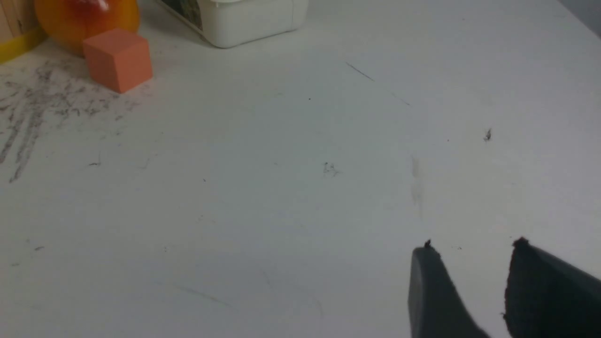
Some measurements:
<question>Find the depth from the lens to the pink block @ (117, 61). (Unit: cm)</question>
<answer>I'd estimate 32.3 centimeters.</answer>
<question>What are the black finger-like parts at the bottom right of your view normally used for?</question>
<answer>Gripping objects</answer>
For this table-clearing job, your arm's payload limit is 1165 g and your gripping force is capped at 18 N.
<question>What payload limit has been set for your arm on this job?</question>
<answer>1165 g</answer>
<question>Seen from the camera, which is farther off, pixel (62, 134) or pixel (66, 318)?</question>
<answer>Pixel (62, 134) lies farther out.</answer>
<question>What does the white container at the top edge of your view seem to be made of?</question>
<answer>Plastic</answer>
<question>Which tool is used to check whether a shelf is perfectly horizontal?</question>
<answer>A spirit level</answer>
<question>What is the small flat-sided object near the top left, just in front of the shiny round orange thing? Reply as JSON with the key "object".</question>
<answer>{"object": "pinkish-orange block"}</answer>
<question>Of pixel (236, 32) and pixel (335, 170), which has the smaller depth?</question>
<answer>Pixel (335, 170) sits closer.</answer>
